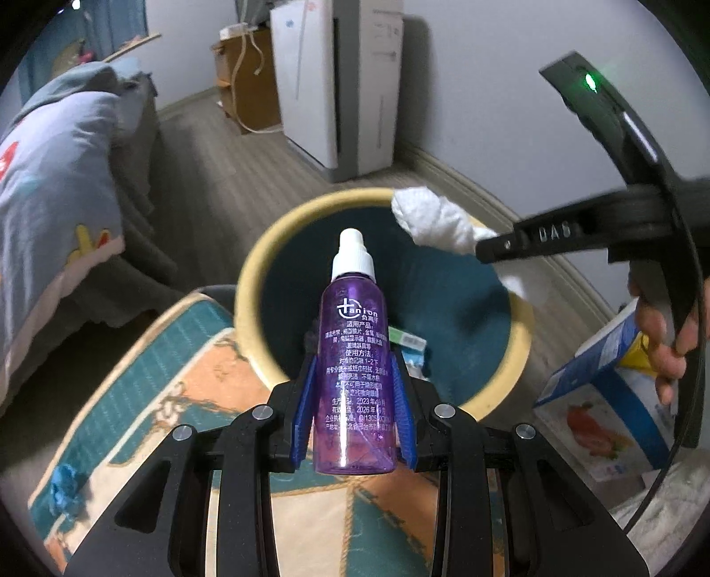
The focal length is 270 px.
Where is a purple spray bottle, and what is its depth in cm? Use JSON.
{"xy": [355, 376], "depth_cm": 9.6}
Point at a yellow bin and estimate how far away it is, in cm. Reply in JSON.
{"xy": [253, 284], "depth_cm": 22.2}
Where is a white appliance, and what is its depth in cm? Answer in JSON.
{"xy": [336, 84], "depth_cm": 52.6}
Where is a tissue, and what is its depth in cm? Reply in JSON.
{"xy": [435, 216], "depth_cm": 18.1}
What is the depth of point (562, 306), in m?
0.52
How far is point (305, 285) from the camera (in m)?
0.32
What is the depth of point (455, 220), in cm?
18.4
